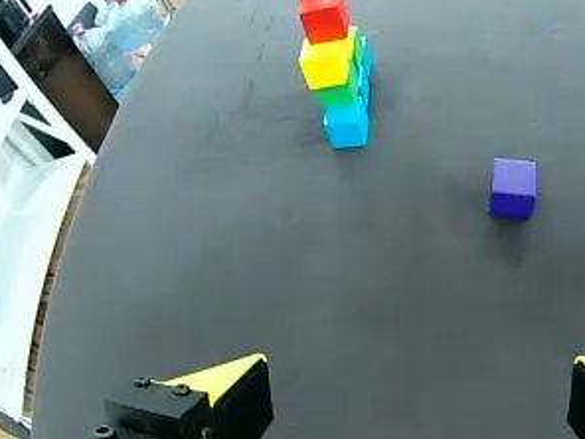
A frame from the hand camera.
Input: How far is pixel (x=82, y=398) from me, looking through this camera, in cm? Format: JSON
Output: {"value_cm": 32.4}
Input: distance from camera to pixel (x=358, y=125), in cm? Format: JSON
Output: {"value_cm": 32.5}
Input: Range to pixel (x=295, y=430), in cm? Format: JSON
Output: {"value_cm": 24.9}
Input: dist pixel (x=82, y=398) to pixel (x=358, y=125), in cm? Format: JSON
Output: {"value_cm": 34.6}
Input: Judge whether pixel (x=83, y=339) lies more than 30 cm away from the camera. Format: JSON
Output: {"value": true}
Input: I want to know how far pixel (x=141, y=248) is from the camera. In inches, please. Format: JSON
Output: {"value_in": 15.0}
